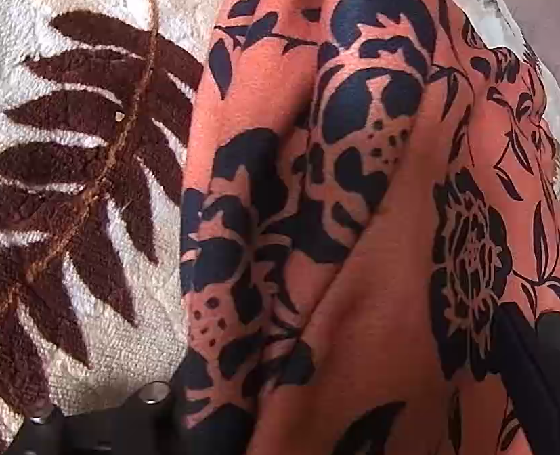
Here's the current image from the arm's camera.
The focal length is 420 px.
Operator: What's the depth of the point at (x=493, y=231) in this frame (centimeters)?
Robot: 13.1 cm.
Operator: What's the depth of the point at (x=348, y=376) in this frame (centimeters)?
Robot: 7.4 cm.
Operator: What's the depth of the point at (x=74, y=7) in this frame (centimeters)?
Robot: 9.6 cm.
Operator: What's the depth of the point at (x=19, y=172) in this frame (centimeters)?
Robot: 8.7 cm.
